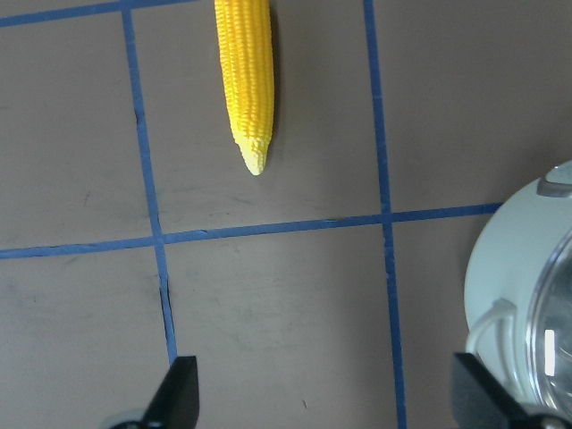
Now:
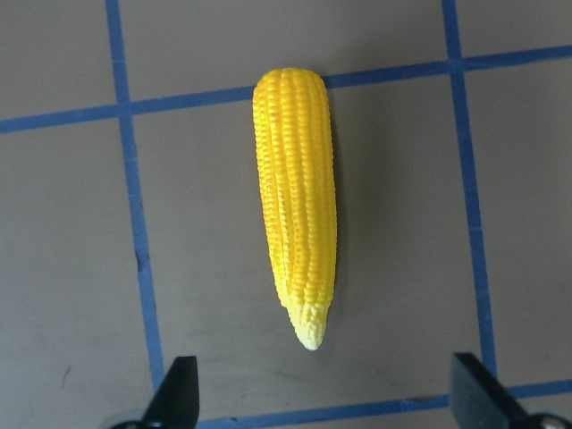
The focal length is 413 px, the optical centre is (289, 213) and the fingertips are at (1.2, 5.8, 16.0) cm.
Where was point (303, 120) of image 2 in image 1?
[247, 4]
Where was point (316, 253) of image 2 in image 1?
[257, 100]
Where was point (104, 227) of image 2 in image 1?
[112, 92]
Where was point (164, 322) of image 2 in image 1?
[155, 161]
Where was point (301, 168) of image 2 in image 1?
[246, 38]
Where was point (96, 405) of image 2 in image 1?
[108, 219]
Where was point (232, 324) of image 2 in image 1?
[204, 163]
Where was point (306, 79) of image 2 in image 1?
out of view
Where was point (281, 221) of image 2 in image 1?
[232, 77]
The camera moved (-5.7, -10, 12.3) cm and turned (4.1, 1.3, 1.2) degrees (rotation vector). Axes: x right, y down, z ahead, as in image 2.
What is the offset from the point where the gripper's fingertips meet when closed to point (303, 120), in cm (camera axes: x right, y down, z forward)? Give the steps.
Match in image 1: (247, 4)
Lens distortion: small
With the camera's turn undone = (247, 4) rotated by (-4.1, -1.3, -1.2) degrees = (235, 40)
Disparity in y = 40 − 120 = -80 px
Pixels from centre = 40 − 213 = -173 px
Depth = (focal length × move down − pixels from centre × move ahead) / disparity = (413 × (-10) − (-173) × 12.3) / (-80) = (-4130 − (-2127.9)) / (-80) = -2002.1 / (-80) = 25.0 cm
Right of the camera = (x − centre x) × depth / focal length = (303 − 289) × 25.0 / 413 = 0.8 cm
Down from the camera = (y − centre y) × depth / focal length = (120 − 213) × 25.0 / 413 = -5.6 cm
From the fingertips = (right, down, depth) − fingertips = (0.8, -5.6, 25.0) − (1.2, 5.8, 16.0) = (-0.4, -11.4, 9.0) cm
If I closed now, would that point be between the fingertips? no
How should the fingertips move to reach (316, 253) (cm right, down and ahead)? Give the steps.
Match in image 1: (257, 100)
Lens distortion: small
With the camera's turn undone = (257, 100) rotated by (-4.1, -1.3, -1.2) degrees = (246, 132)
Disparity in y = 132 − 253 = -121 px
Pixels from centre = 132 − 213 = -81 px
Depth = (focal length × move down − pixels from centre × move ahead) / disparity = (413 × (-10) − (-81) × 12.3) / (-121) = (-4130 − (-996.3)) / (-121) = -3133.7 / (-121) = 25.9 cm
Right of the camera = (x − centre x) × depth / focal length = (316 − 289) × 25.9 / 413 = 1.7 cm
Down from the camera = (y − centre y) × depth / focal length = (253 − 213) × 25.9 / 413 = 2.5 cm
From the fingertips = (right, down, depth) − fingertips = (1.7, 2.5, 25.9) − (1.2, 5.8, 16.0) = (0.5, -3.3, 9.9) cm
If I closed now, would that point be between the fingertips? no
